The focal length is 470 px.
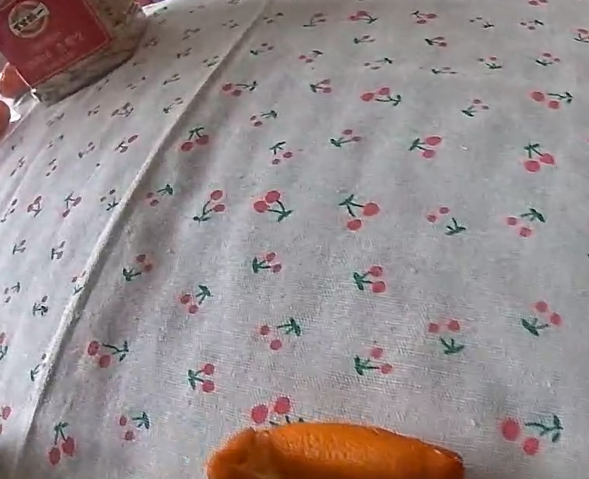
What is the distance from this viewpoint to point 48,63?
0.970ft

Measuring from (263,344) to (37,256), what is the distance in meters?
0.143

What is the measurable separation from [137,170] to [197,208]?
49mm

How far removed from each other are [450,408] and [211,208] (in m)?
0.127

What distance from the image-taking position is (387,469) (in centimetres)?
10.3

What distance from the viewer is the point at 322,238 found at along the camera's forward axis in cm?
17.2

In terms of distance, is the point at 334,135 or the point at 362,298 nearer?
the point at 362,298

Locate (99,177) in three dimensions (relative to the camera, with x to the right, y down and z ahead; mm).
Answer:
(-103, -37, 233)

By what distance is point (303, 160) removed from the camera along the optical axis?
198 millimetres

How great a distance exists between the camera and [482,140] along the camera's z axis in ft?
0.587

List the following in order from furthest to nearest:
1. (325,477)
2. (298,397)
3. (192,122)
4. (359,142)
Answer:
(192,122) > (359,142) > (298,397) > (325,477)

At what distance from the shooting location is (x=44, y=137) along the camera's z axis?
0.292m

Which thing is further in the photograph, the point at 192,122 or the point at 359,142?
the point at 192,122

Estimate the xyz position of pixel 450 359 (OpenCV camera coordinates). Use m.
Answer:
(0.047, 0.035, 0.132)

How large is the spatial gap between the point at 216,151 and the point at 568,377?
17.6 cm

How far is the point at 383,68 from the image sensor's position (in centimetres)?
22.3

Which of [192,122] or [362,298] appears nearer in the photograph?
[362,298]

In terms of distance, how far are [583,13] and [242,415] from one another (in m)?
0.287

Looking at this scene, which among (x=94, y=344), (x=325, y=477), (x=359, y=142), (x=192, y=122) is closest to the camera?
(x=325, y=477)

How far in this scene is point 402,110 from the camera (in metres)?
0.201

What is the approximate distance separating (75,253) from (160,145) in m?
0.067

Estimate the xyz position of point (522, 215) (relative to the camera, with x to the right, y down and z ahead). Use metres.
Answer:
(0.080, -0.012, 0.154)

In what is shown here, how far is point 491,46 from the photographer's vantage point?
0.710 feet
